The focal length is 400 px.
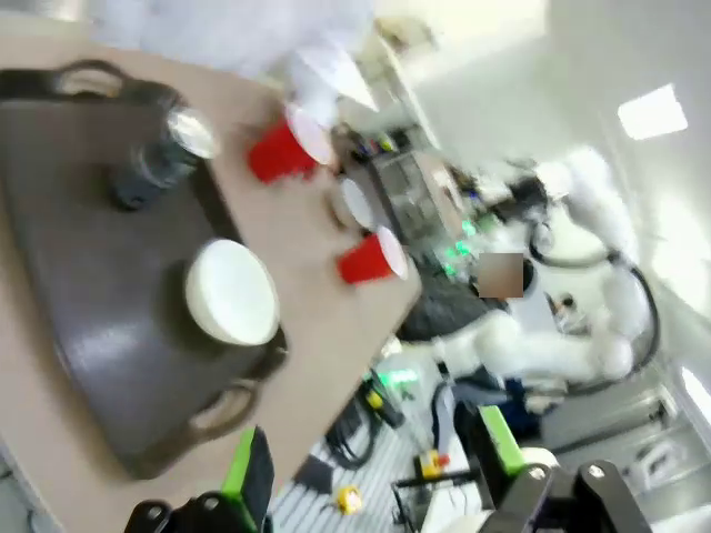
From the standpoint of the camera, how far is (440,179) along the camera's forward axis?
101.35 inches

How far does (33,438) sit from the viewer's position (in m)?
0.21

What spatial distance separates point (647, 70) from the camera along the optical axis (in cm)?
244.3

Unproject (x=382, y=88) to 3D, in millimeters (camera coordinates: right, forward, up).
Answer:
(302, 4101, 2020)

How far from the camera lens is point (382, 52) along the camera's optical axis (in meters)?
3.87

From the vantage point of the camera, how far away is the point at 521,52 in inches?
137.53

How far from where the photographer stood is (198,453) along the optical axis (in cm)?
34.4

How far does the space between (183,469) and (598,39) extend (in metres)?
4.09

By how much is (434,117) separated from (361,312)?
4.04 meters

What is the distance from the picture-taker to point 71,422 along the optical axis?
0.24 metres

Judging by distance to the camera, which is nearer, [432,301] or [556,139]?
[432,301]

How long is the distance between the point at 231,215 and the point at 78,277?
0.22 m

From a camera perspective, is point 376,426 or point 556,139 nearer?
point 376,426

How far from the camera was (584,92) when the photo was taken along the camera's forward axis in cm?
329.4

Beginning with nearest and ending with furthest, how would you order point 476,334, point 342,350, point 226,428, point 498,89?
point 226,428
point 342,350
point 476,334
point 498,89

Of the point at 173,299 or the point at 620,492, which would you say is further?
the point at 173,299

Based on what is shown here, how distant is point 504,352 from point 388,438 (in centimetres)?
39.1

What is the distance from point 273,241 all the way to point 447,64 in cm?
410.7

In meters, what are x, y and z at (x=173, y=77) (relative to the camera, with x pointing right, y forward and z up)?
(-0.265, 0.502, 0.286)

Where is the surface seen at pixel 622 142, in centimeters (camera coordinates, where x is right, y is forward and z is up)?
(261.2, 318.8, 127.0)

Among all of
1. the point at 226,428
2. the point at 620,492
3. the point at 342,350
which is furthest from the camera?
the point at 342,350

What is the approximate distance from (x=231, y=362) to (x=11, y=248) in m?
0.27

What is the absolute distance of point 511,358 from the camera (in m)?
1.00
